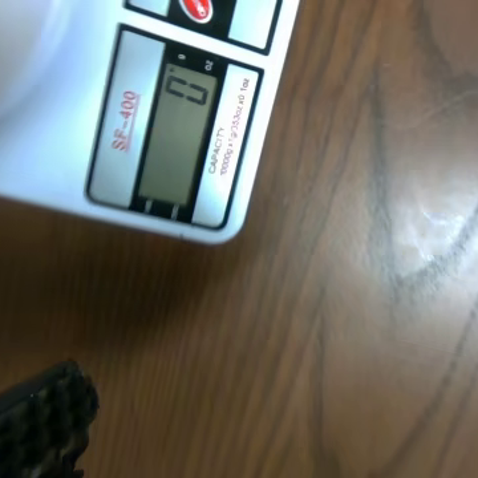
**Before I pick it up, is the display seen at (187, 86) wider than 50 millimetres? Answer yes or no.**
No.

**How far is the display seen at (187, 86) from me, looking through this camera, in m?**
0.168 metres.

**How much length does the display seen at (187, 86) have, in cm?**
5.2 centimetres.

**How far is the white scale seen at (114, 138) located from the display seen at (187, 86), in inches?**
1.4 inches.

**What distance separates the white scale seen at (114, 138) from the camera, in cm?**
16.5 centimetres.

